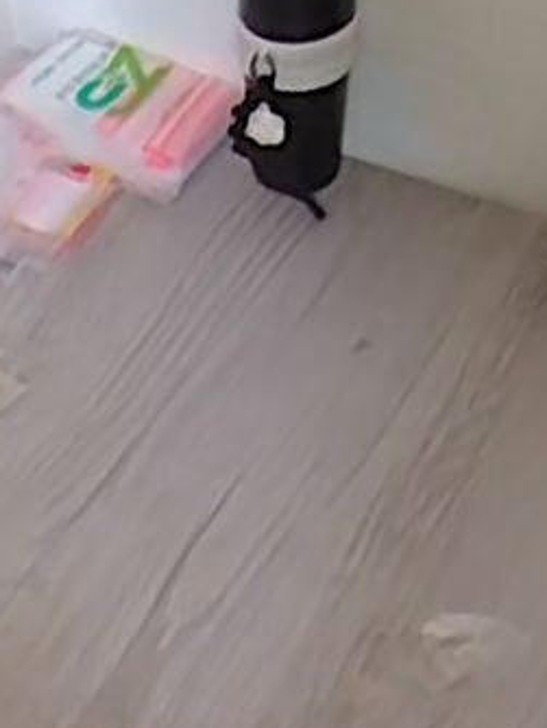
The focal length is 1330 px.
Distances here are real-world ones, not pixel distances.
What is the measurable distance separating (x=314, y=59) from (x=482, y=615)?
412mm

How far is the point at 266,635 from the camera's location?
0.795 metres

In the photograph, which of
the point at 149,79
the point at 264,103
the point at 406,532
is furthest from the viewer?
the point at 149,79

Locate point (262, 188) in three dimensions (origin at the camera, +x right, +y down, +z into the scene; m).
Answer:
(-0.009, -0.134, 1.023)

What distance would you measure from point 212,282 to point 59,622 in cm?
29.3

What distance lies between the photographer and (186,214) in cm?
102.6

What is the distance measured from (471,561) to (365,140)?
396 millimetres

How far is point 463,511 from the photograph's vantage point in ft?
2.756

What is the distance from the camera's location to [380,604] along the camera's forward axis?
0.807 m

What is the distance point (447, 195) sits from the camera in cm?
107.0

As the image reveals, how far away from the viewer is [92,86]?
3.490 ft

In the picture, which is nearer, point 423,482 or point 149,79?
point 423,482

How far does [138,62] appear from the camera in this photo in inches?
42.46

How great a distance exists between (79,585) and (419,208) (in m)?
0.433

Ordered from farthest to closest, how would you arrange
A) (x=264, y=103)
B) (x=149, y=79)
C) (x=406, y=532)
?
(x=149, y=79)
(x=264, y=103)
(x=406, y=532)

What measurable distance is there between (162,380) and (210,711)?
248 mm

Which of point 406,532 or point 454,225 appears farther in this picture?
point 454,225

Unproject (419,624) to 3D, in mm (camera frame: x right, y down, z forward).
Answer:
(86, 154, 793)

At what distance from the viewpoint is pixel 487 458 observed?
86.6 cm

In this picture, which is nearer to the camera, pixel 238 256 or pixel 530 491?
pixel 530 491

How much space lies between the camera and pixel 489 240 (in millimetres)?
1031

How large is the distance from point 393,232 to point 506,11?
0.188 metres

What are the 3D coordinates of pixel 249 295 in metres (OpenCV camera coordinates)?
(-0.018, -0.050, 0.971)
